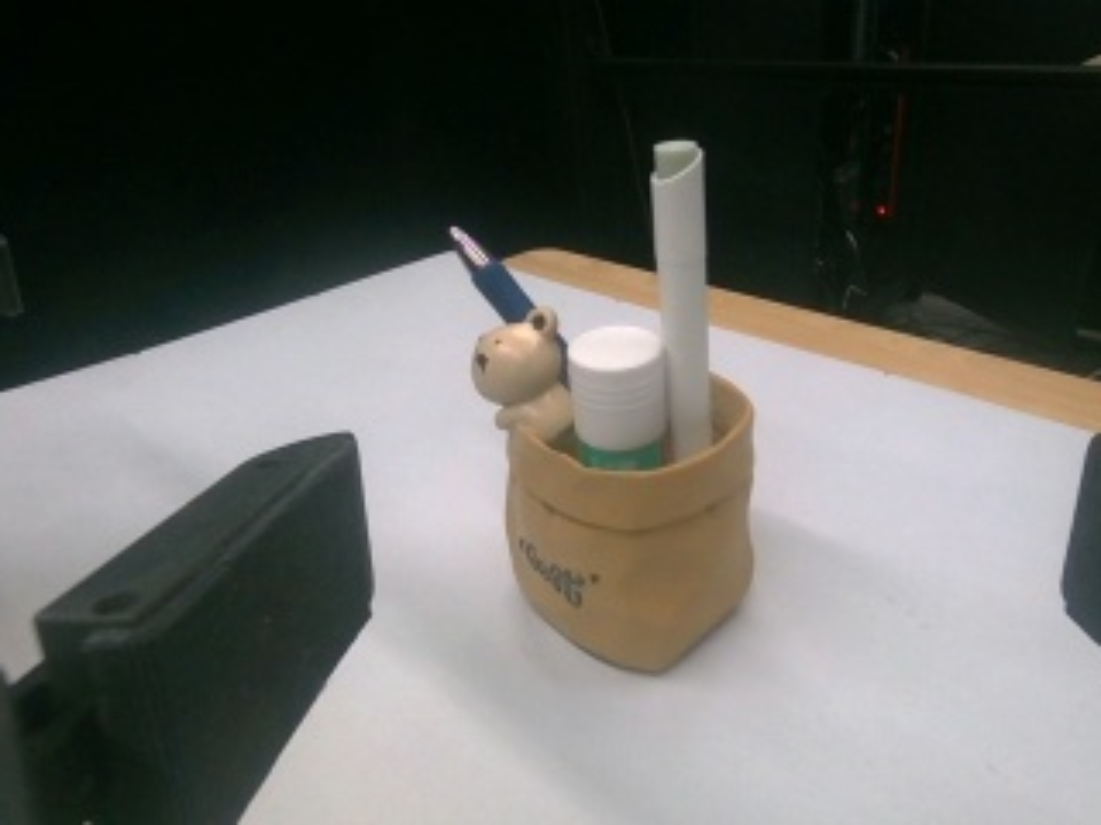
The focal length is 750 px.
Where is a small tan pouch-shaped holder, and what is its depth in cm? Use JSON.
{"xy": [627, 541], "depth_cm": 20.8}
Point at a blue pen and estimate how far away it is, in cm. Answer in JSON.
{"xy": [493, 280], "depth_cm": 23.7}
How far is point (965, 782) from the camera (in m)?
0.198
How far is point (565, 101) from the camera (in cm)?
137.7
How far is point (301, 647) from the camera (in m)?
0.072
